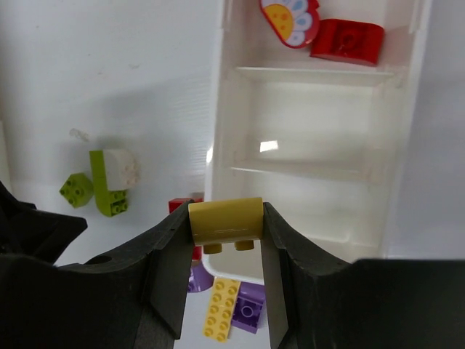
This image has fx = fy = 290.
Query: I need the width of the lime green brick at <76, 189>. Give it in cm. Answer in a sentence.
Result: The width across the lime green brick at <76, 189> works out to 3.6 centimetres.
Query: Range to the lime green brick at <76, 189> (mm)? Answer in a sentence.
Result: The lime green brick at <76, 189> sits 349 millimetres from the camera.
